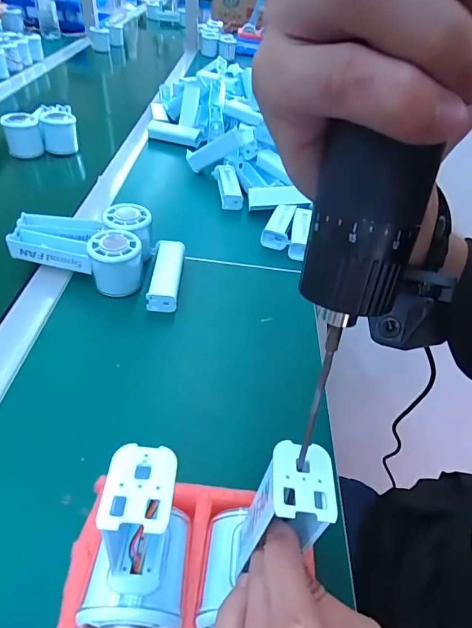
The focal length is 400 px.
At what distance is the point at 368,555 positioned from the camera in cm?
42.0

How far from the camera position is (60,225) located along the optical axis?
49.3 centimetres

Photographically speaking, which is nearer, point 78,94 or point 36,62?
point 36,62

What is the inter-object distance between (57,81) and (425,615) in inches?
75.95

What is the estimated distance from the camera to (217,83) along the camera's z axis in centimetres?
90.8

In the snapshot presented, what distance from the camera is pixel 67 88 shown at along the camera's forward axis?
64.11 inches

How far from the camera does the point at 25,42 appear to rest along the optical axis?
1.106 m

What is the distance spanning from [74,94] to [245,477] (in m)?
1.772

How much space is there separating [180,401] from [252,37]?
1858mm

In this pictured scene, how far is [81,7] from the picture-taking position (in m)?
1.531

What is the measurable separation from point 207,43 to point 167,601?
1.767 metres

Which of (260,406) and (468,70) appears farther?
(260,406)

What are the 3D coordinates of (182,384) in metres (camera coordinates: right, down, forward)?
(-0.062, 0.082, 0.470)

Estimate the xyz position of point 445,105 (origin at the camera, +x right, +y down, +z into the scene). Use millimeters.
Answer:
(50, -50, 92)

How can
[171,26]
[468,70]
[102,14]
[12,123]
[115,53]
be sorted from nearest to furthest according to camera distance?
[468,70] → [12,123] → [115,53] → [102,14] → [171,26]

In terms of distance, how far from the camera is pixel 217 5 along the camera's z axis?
2047 millimetres

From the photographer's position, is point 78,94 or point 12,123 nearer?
point 12,123

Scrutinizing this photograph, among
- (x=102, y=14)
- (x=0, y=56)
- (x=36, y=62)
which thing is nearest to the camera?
(x=0, y=56)

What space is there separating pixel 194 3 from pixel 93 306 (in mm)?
1877

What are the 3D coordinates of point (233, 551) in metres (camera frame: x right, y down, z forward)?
(-0.001, 0.135, 0.230)

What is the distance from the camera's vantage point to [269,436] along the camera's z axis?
0.436m

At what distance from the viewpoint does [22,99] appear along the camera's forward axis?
1.169 metres

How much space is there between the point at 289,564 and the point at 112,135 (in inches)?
71.24
